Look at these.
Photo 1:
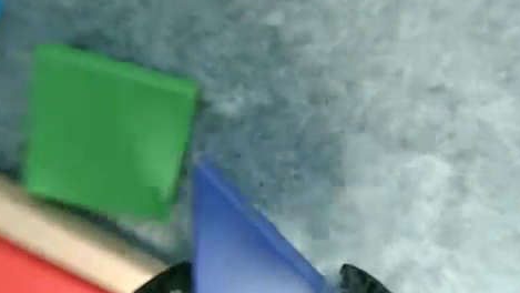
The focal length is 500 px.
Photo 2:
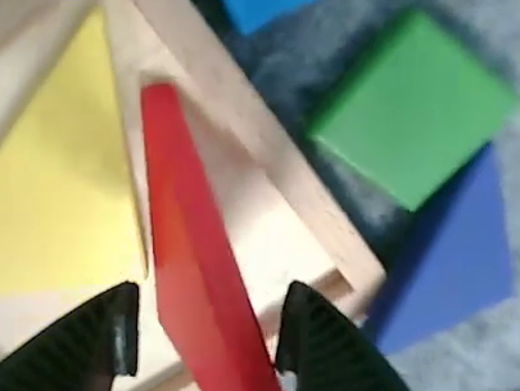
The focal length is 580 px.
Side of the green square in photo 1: left.
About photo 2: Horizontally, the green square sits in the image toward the right.
